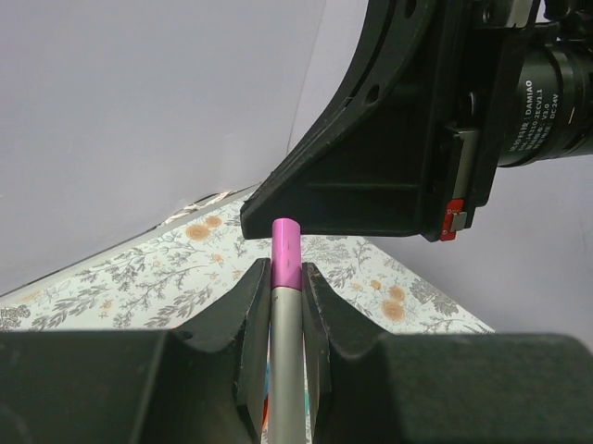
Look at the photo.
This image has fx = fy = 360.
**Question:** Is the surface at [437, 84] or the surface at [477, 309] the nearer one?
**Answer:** the surface at [437, 84]

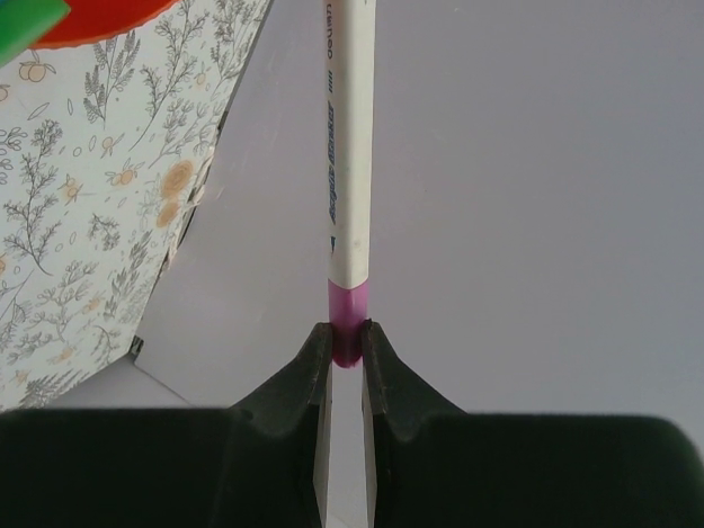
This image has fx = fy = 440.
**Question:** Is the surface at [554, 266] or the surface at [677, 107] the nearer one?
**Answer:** the surface at [677, 107]

